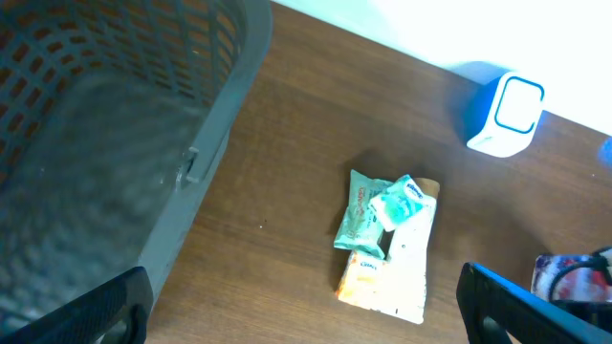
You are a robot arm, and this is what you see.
What's the z-distance of the point at (x=539, y=242) from the camera? Give it in cm. Just the number.
55.3
Say the depth of the point at (x=466, y=286). Give it in cm. Just the number.
9.1
Distance between the point at (x=539, y=242) and the point at (x=499, y=119) please
Give it in cm. Just the number.
23.9
